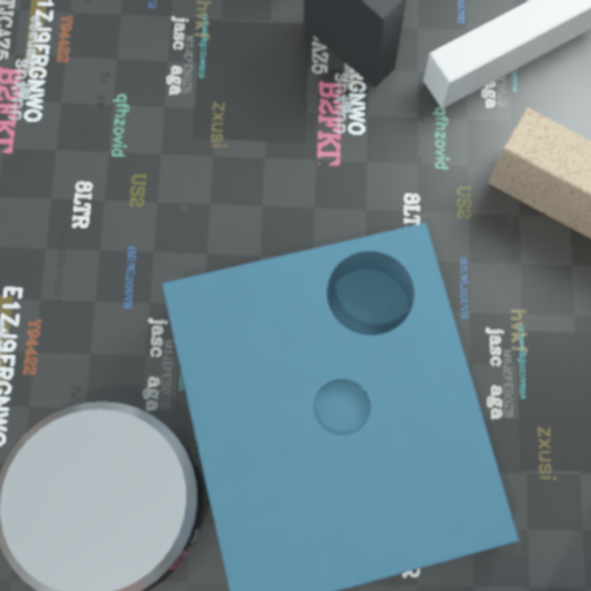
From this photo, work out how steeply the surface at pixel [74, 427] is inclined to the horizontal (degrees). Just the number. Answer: 0
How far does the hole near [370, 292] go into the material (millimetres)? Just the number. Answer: 28
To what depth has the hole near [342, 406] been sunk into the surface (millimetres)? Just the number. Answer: 5
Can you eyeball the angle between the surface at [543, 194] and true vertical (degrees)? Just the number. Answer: 0
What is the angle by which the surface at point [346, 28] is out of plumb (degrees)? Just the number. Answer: 0
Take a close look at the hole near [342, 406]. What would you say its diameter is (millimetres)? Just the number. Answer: 25
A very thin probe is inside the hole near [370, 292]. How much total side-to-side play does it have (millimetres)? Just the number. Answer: 40
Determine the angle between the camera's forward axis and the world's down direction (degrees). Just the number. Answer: 16
